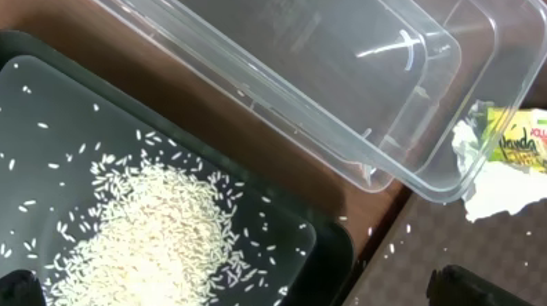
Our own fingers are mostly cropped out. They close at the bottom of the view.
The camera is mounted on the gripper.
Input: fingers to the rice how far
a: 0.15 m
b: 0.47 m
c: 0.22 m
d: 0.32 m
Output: c: 0.22 m
